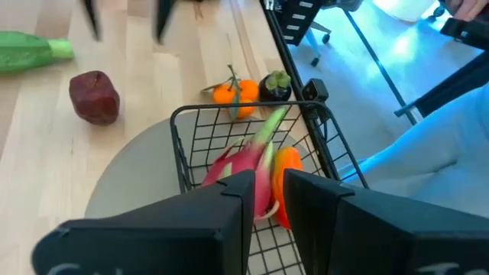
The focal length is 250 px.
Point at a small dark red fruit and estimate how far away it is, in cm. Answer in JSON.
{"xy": [94, 95], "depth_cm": 31.7}
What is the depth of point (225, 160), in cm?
30.9
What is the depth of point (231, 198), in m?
0.065
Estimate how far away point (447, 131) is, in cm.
71.0
